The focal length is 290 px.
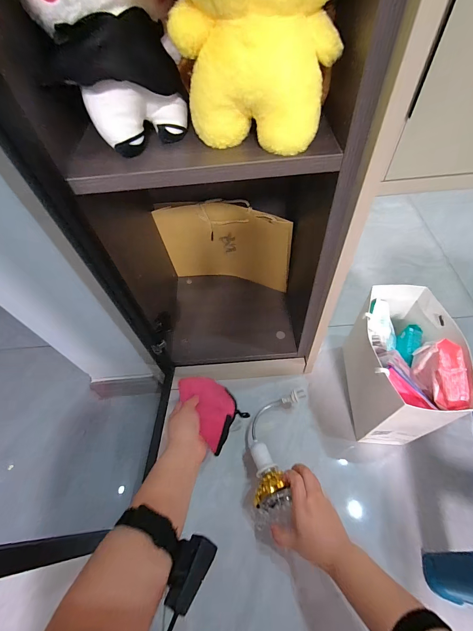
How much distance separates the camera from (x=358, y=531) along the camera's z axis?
51.7cm

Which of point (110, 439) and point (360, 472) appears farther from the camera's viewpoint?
point (110, 439)

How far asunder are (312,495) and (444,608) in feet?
0.940

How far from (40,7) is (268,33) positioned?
0.200 meters

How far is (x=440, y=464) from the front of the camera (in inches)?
22.58

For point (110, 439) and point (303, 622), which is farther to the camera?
point (110, 439)

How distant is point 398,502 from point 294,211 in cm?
60.9

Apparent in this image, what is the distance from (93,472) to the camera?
643 millimetres

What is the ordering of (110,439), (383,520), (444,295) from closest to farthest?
(383,520)
(110,439)
(444,295)

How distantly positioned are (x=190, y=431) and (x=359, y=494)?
36.6 cm

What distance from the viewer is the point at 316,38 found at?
23.6 cm

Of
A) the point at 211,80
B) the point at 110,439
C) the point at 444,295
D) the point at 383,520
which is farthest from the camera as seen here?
the point at 444,295

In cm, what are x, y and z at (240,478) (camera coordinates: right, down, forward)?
(0.8, 33.3, 58.7)

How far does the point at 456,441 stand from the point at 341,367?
0.842ft

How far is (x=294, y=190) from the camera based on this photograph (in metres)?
0.599

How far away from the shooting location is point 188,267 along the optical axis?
748 mm

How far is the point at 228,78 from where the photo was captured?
0.811 ft

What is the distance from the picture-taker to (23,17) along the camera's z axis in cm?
24.5

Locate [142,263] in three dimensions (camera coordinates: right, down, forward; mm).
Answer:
(-223, -125, 683)

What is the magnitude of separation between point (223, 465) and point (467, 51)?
1.544 m

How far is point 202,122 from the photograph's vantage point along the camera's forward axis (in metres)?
0.288

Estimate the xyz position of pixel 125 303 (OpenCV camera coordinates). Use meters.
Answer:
(-0.170, -0.019, 0.443)

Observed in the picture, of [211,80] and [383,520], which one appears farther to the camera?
[383,520]
